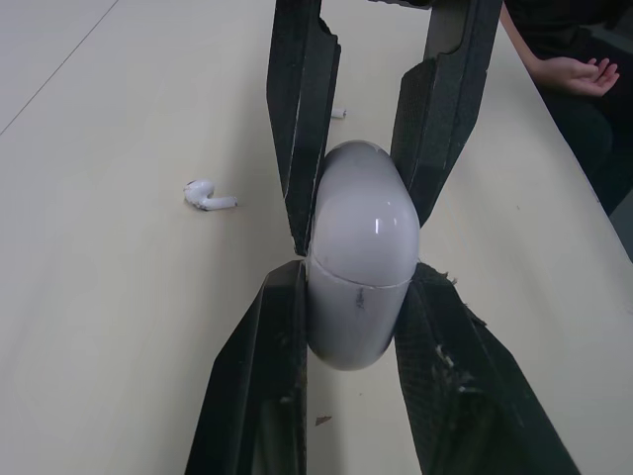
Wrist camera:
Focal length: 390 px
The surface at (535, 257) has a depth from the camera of 21.5 cm.
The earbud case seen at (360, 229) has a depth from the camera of 6.6 cm.
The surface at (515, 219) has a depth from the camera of 23.3 cm.
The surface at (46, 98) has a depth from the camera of 30.0 cm.
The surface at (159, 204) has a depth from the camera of 23.0 cm.
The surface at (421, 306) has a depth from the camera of 6.7 cm.
